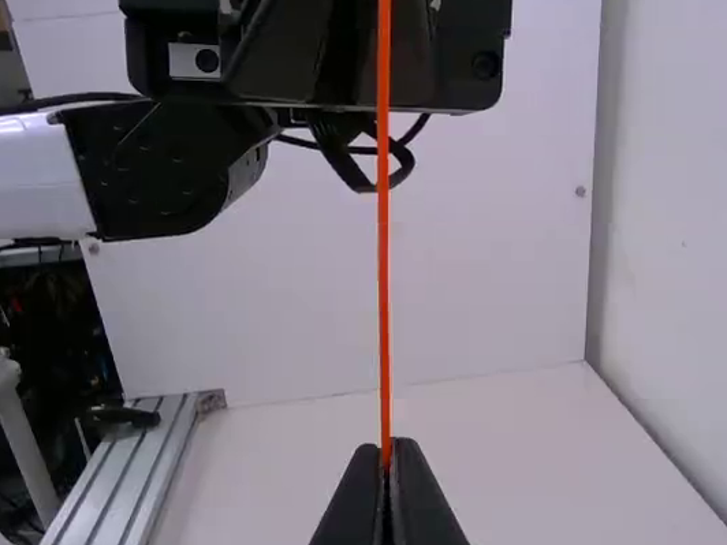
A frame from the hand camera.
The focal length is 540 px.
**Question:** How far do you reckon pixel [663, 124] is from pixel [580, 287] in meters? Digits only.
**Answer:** 0.29

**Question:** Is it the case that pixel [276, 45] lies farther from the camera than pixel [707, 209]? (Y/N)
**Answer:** N

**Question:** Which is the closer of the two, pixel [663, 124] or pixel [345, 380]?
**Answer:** pixel [663, 124]

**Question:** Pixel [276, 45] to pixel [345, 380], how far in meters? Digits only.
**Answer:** 0.81

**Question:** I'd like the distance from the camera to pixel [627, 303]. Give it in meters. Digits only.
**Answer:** 0.79

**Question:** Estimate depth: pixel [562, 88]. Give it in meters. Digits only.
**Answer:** 0.75

